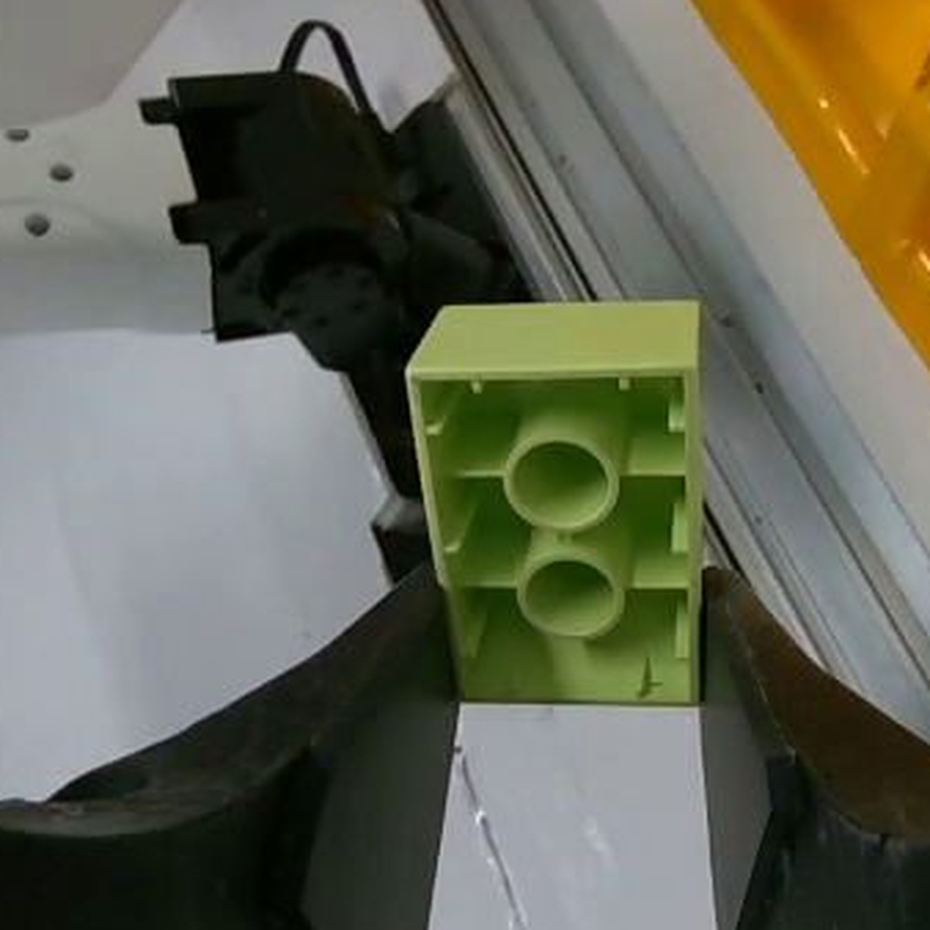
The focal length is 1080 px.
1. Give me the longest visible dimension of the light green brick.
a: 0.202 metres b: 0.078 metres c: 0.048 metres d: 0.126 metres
c
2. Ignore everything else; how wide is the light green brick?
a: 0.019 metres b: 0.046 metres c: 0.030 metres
c
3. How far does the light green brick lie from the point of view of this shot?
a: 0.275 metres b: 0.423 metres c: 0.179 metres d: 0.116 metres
d
